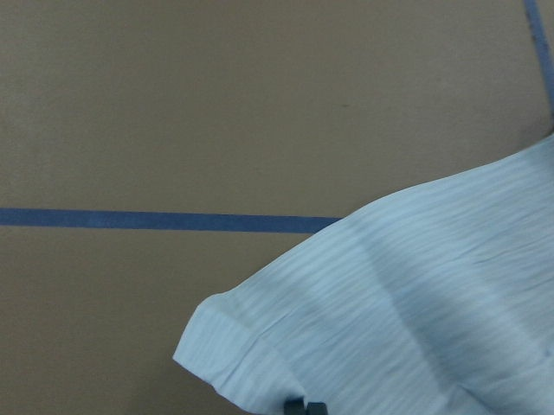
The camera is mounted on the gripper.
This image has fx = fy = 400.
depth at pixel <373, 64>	25.5 cm
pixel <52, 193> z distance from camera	21.5 cm
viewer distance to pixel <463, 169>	23.0 cm
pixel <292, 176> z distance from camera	22.4 cm
